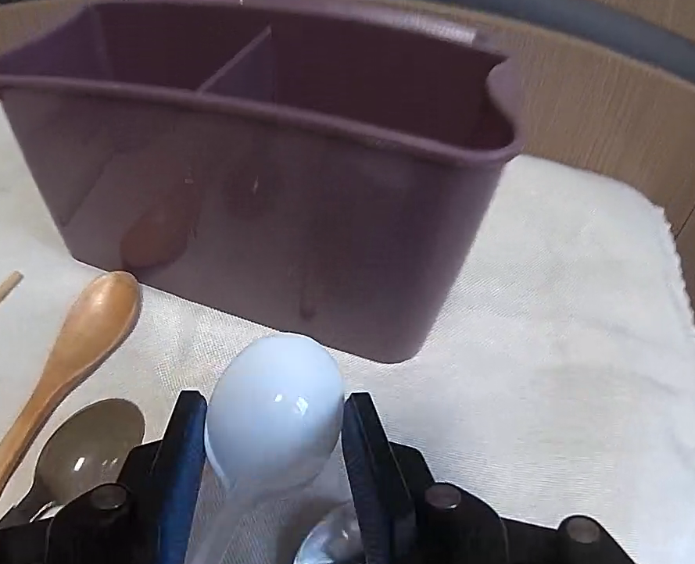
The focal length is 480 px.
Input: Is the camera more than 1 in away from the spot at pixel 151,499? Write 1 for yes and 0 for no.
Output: 1
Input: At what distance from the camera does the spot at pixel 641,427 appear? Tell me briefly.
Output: It's 6.5 in away.
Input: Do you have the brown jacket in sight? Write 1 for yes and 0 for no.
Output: 0
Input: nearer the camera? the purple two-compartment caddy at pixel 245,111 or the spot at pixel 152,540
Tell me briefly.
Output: I'd say the spot at pixel 152,540.
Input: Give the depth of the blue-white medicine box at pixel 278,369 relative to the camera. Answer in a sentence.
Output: I don't see any blue-white medicine box in this image.
